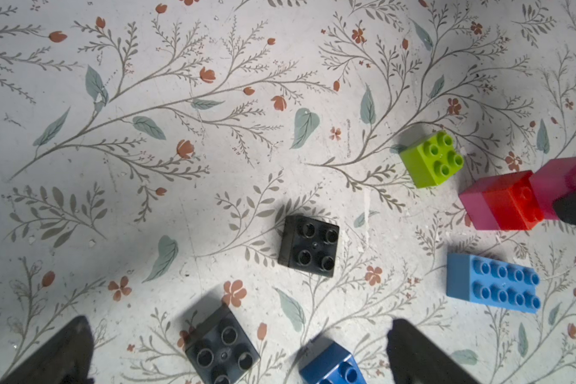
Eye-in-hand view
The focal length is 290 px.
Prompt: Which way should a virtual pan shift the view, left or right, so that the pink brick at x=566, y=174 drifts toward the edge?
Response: left

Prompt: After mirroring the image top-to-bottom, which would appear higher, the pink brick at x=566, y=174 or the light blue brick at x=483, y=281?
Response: the light blue brick

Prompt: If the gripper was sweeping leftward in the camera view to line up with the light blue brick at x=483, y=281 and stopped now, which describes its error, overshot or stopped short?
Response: overshot

